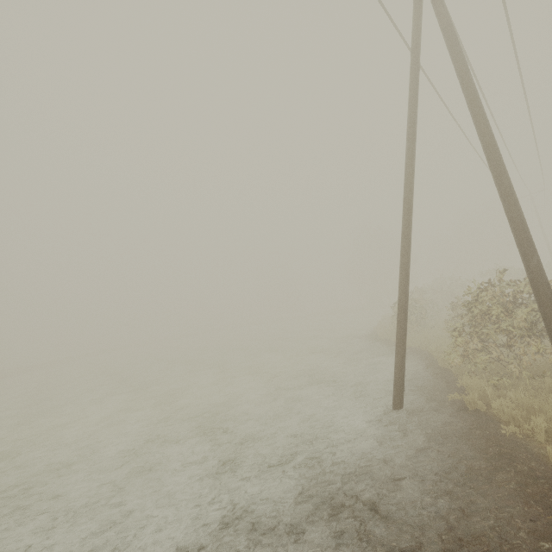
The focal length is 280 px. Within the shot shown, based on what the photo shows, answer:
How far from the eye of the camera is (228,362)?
22.7 meters

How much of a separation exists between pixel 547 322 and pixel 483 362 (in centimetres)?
372

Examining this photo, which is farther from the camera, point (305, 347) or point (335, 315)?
point (335, 315)

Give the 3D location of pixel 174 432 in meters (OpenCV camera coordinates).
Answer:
(-3.43, 5.30, 9.34)

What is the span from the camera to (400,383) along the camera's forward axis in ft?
24.9

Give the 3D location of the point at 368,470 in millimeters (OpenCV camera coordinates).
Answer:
(1804, 3785, 5371)

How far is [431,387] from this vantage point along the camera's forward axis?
351 inches

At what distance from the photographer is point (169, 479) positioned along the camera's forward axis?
6453mm

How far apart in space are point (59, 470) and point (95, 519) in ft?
12.4

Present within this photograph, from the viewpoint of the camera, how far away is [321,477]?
17.9ft

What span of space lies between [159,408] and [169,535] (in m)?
8.86

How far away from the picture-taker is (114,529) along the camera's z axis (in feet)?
16.6

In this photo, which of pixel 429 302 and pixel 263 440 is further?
pixel 429 302

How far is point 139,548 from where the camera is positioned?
14.7ft

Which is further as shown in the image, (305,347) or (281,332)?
(281,332)

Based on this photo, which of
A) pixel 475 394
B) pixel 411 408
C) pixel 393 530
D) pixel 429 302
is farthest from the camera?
pixel 429 302

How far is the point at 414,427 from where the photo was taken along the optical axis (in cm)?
667

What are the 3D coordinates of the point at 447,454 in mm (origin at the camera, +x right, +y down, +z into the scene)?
(3354, 3489, 5406)

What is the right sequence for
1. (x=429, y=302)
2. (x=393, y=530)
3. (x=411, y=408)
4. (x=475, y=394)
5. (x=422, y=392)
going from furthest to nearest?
(x=429, y=302) > (x=422, y=392) > (x=411, y=408) > (x=475, y=394) > (x=393, y=530)

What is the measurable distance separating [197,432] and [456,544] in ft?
24.6

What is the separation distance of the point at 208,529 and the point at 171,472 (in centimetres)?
262
